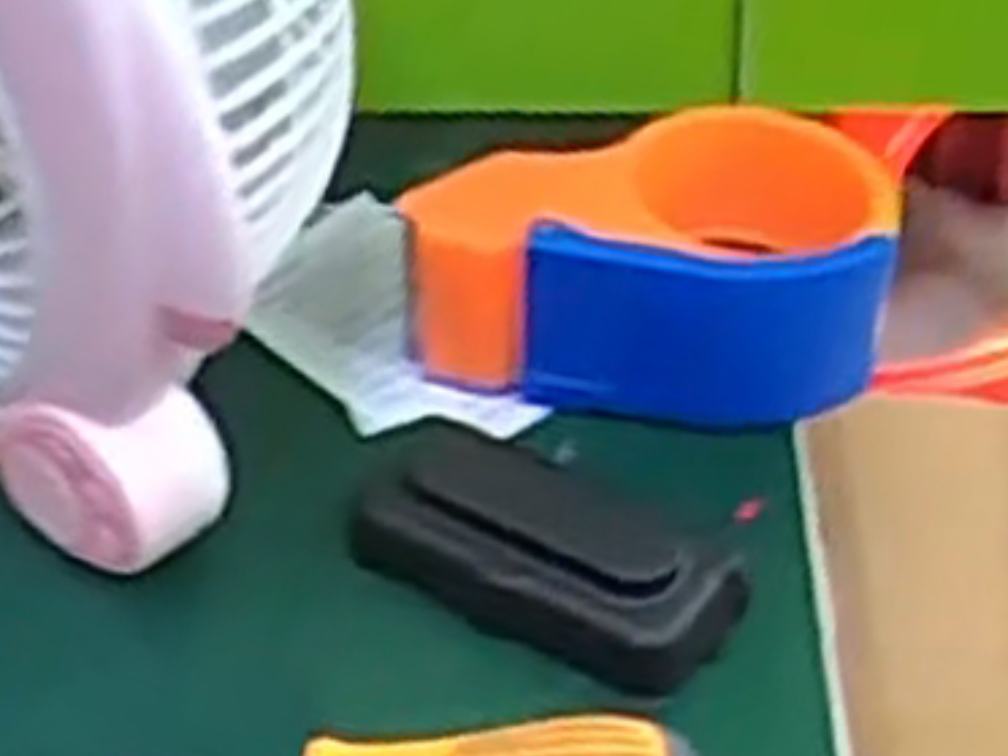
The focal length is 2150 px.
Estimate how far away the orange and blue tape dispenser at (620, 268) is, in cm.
63.6
